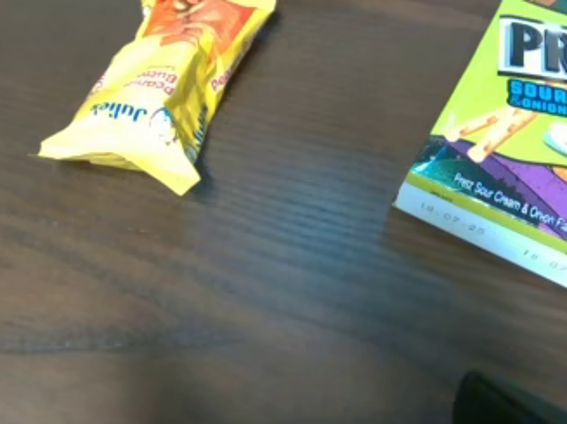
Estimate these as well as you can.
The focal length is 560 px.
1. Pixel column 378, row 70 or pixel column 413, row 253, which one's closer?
pixel column 413, row 253
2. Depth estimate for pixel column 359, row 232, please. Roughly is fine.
approximately 22 cm
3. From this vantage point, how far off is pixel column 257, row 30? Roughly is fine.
approximately 25 cm
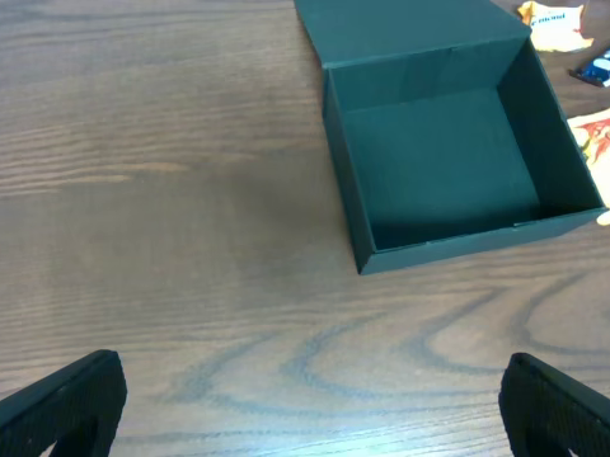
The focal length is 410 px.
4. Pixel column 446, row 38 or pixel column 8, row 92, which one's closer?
pixel column 446, row 38
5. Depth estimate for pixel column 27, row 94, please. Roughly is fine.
approximately 47 cm
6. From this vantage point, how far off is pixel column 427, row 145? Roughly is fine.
approximately 43 cm
